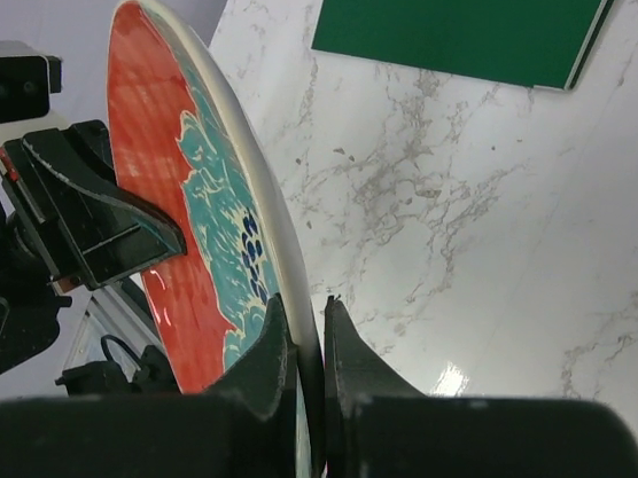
Question: Which is closer to the camera if you compare the spot at pixel (59, 277) and the spot at pixel (127, 345)?
Answer: The spot at pixel (59, 277).

Question: The spot at pixel (298, 99) — depth, in inches? No need to be exact.
Answer: About 23 inches.

Question: Estimate how far from the lens the spot at pixel (92, 230) is. Give it in inches. No need to be exact.
Answer: About 11 inches.

Question: How much more distant than the spot at pixel (63, 33) is the spot at pixel (195, 2), in inches? No need to be exact.
Answer: About 4 inches.

